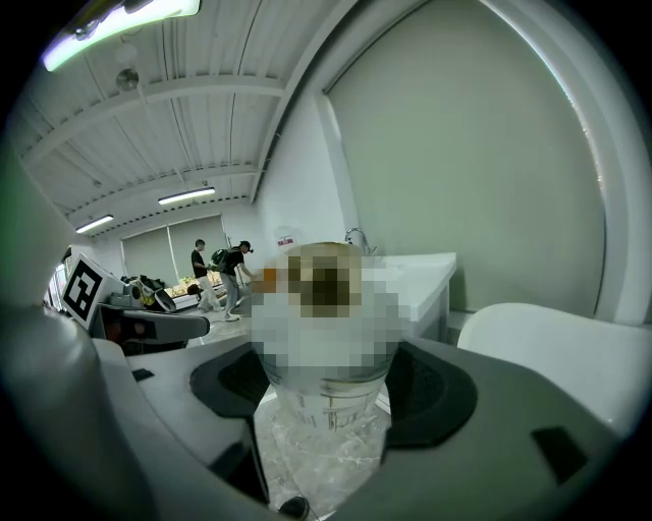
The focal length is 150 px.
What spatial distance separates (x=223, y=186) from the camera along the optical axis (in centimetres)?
345.2

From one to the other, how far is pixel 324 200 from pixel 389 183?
25.34 inches

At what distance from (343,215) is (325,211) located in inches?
10.21

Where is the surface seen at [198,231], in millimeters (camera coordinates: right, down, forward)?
(-4022, -863, 3940)

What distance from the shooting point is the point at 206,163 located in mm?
2275

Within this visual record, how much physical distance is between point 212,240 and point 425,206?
5.356 meters

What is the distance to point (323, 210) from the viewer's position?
1.474 metres

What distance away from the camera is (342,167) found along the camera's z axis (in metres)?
1.267

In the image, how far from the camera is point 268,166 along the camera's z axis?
9.268 ft

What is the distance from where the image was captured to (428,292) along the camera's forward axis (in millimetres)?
428

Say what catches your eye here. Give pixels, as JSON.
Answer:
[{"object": "clear bottle", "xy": [323, 407]}]

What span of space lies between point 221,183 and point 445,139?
4479mm

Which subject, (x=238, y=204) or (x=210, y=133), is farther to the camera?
(x=238, y=204)

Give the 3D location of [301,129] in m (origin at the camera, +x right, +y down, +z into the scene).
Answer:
(-0.309, -1.536, 1.495)

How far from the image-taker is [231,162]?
259.2 cm

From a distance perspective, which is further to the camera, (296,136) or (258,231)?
(258,231)

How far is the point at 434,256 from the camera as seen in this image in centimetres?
72.9

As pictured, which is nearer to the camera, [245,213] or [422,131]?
[422,131]
